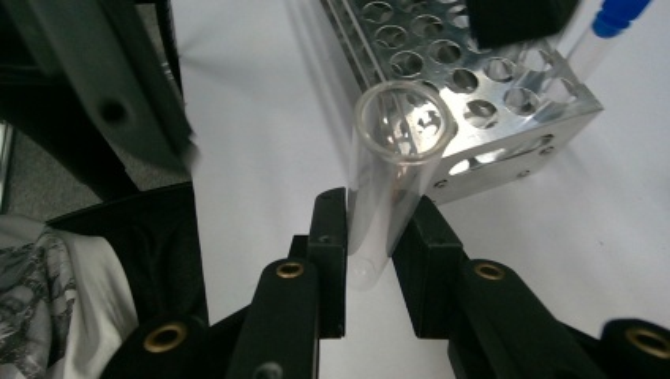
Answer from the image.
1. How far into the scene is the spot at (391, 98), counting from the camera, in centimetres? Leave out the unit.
6.5
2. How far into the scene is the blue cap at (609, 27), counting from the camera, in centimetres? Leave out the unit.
14.8
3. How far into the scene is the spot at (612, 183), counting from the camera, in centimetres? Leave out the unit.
23.8
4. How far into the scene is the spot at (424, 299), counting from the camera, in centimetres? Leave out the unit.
7.6
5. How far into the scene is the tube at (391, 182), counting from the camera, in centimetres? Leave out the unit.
6.4
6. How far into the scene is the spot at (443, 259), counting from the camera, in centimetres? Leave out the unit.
7.3
